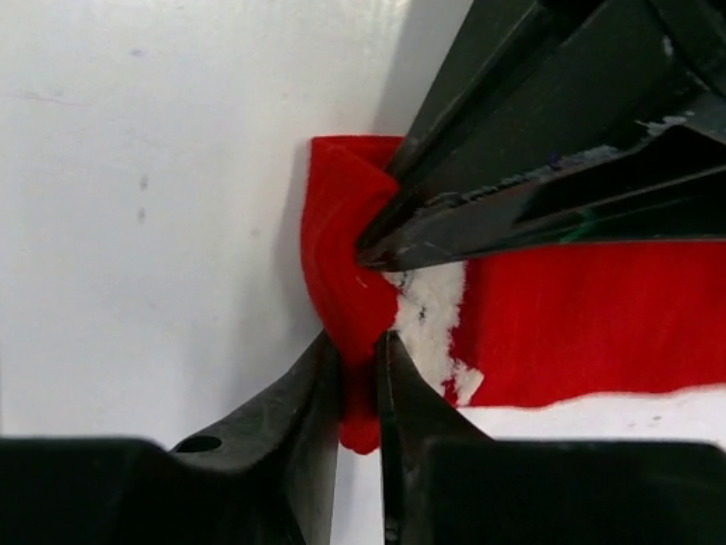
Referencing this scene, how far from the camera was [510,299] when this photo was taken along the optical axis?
15.4 cm

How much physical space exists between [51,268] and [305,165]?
0.07 meters

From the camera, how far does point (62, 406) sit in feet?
0.49

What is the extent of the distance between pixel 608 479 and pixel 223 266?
123mm

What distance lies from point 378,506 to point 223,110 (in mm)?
131

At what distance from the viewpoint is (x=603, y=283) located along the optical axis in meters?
0.16

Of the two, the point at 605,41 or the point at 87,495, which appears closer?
the point at 87,495

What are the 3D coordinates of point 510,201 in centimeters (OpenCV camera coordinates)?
(2.7, -1.3, 10.2)

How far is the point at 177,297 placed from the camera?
0.14m

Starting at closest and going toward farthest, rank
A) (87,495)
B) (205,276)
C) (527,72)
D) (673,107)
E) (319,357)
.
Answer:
1. (87,495)
2. (673,107)
3. (527,72)
4. (319,357)
5. (205,276)

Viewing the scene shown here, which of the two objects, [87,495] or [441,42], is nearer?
[87,495]

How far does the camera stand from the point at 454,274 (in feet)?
0.49

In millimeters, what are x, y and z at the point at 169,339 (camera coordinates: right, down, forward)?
(-51, 18, 148)

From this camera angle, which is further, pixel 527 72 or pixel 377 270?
pixel 377 270

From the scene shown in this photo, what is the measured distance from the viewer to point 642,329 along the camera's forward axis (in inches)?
6.64

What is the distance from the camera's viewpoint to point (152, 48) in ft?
0.40

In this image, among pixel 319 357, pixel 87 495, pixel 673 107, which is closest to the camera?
pixel 87 495

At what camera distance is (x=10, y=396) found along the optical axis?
0.14 m

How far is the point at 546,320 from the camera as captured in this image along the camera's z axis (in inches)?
6.33

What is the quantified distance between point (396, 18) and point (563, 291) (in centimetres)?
8.7

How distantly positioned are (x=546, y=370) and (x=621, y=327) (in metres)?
0.03

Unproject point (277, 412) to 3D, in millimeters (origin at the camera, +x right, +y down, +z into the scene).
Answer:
(-14, 23, 90)

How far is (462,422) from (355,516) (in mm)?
111
